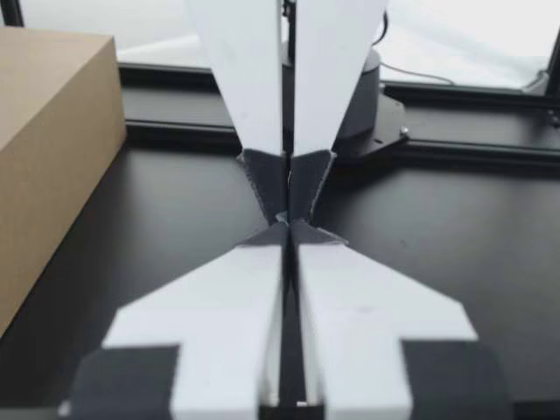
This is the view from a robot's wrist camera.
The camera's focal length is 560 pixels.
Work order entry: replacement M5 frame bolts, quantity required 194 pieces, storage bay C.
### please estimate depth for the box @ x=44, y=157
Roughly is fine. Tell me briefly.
It's roughly 44cm from the lens.

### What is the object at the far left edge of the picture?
A brown cardboard box

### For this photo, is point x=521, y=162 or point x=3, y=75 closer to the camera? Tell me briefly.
Pretty sure it's point x=3, y=75.

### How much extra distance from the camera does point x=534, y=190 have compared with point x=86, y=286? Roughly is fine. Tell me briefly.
14cm, approximately.

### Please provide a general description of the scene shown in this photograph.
The photograph looks past the white and dark-tipped fingers of a gripper, which meet near the centre of the view, towards a flat black surface. A plain brown object with flat sides stands at the left edge. In the background there are black frame bars, a dark mounted piece of equipment and a bright white area.

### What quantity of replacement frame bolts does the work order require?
194 pieces

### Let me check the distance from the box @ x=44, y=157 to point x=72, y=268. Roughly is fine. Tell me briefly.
Estimated: 9cm.

